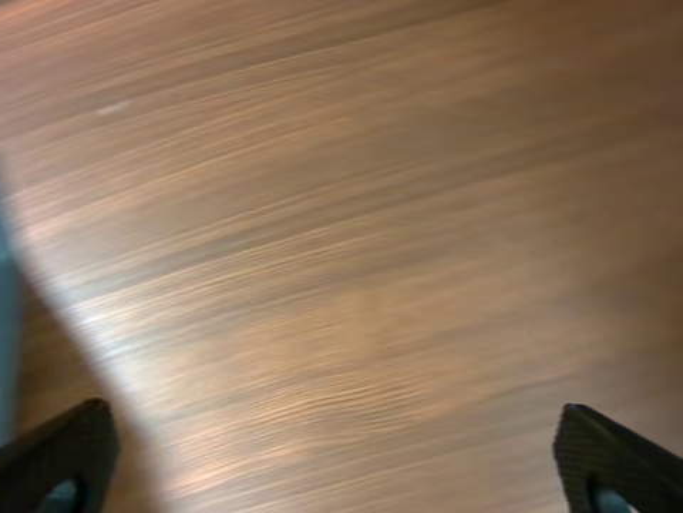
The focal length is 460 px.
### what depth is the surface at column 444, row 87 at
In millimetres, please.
roughly 324 mm

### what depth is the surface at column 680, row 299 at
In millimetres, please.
roughly 311 mm

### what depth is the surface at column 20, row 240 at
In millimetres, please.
roughly 331 mm

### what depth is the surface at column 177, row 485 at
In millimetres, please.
roughly 320 mm

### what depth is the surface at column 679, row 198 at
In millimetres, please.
roughly 314 mm

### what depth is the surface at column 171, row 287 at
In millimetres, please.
roughly 326 mm

